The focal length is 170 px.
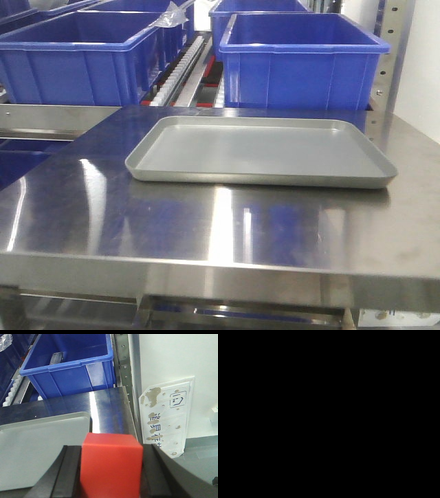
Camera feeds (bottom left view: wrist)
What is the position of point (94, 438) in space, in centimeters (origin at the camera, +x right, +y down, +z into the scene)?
(-0.9, 1.7, 9.7)

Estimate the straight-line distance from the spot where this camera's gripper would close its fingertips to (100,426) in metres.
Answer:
0.404

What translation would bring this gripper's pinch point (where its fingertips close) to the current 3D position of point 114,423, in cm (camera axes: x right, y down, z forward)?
(1.6, 1.2, 40.0)

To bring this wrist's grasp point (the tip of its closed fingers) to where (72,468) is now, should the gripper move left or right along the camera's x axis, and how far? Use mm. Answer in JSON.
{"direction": "left", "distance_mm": 19}

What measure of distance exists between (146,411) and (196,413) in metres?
0.354

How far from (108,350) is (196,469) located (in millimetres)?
1080

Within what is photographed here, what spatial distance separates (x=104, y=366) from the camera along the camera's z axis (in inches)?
24.08

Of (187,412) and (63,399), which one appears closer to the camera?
(63,399)

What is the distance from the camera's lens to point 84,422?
0.543 meters

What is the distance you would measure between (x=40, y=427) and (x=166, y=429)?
0.828 m

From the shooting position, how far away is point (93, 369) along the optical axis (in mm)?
617

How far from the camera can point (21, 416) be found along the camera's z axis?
0.644 meters

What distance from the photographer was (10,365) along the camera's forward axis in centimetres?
88.4

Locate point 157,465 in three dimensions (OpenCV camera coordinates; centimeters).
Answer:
(2.6, 3.0, 9.1)

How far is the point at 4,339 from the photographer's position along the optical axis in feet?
2.653

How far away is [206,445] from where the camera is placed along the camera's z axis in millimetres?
1327

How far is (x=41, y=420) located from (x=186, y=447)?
1.165 m

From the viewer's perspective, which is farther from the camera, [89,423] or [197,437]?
[197,437]

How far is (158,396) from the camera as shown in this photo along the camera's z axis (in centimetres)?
95.1

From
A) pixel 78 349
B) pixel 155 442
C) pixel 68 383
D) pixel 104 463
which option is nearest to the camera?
pixel 104 463

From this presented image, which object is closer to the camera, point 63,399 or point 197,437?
point 63,399

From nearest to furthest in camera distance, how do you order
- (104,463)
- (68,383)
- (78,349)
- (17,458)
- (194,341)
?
(104,463) → (17,458) → (68,383) → (194,341) → (78,349)

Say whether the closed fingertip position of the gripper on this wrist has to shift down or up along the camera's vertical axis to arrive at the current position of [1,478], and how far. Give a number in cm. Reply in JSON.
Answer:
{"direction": "down", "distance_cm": 15.0}

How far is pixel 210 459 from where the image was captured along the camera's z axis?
124.8 centimetres

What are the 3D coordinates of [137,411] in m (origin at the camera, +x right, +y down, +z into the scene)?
(0.174, 0.013, 1.048)

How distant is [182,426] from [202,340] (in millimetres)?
560

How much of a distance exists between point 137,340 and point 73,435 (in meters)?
0.527
